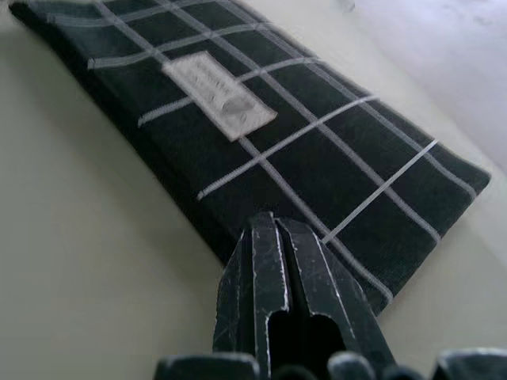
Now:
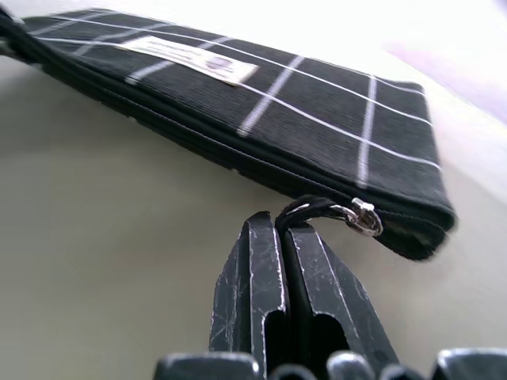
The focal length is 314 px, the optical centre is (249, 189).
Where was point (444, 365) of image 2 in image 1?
on the gripper
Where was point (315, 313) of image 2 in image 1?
on the gripper
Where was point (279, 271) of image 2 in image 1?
on the gripper
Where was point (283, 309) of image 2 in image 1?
on the gripper
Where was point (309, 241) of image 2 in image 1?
on the gripper
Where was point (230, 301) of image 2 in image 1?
on the gripper
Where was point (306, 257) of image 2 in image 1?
on the gripper
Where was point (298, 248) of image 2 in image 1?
on the gripper
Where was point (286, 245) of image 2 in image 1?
on the gripper
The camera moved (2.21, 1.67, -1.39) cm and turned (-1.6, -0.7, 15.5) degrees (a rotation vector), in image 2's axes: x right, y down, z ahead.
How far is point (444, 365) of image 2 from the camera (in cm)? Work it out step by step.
Same point in image 1: it moves with the camera, so can't triangulate
Estimated depth ≈ 4.6 cm
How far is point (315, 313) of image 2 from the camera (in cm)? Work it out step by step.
Same point in image 1: it moves with the camera, so can't triangulate
Estimated depth ≈ 5.7 cm
